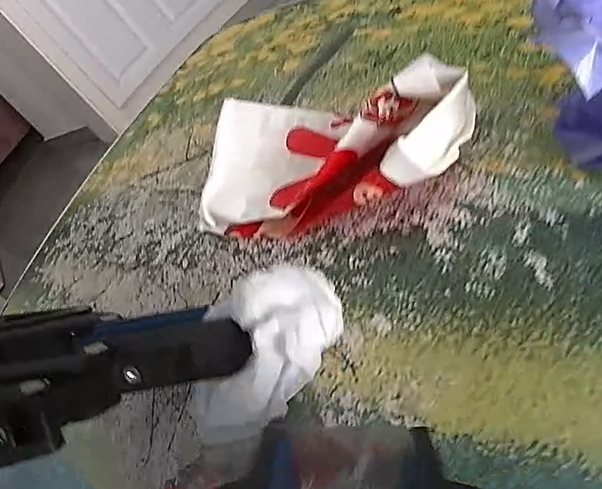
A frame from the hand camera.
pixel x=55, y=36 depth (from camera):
1645 millimeters
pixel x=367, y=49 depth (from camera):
286 millimeters
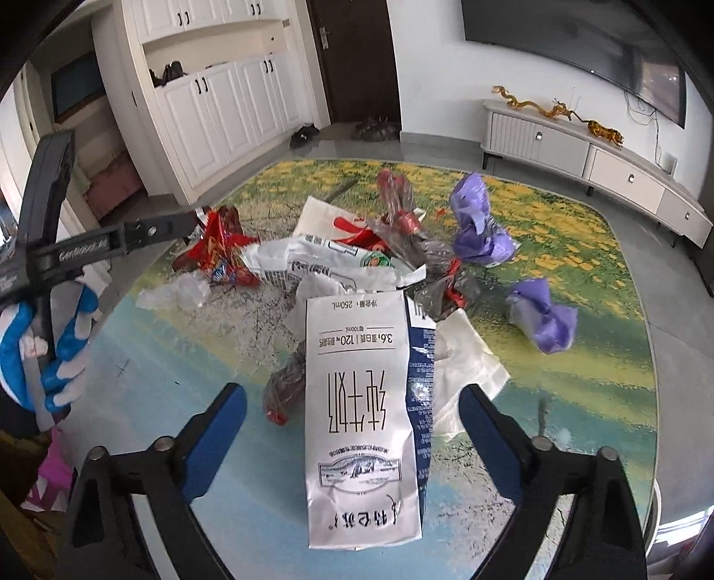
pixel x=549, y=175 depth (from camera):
1222 millimeters
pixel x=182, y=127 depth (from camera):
1254 millimeters
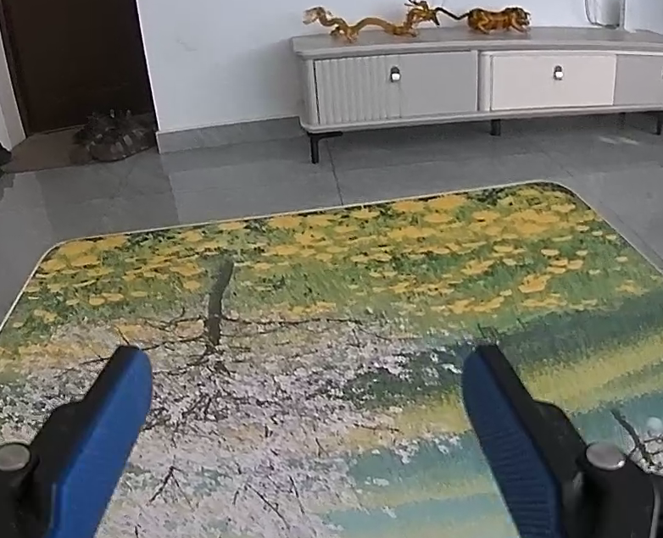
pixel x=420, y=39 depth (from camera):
1648 millimeters
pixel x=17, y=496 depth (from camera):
64 millimeters
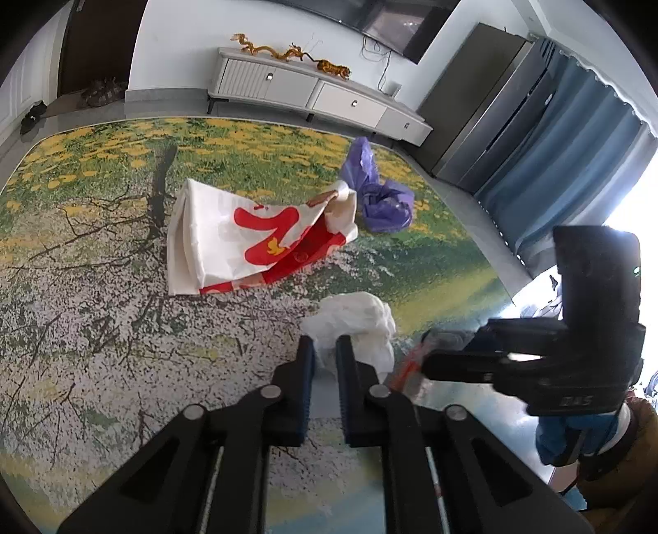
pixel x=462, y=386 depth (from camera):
163 millimeters
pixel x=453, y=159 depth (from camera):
1842 millimeters
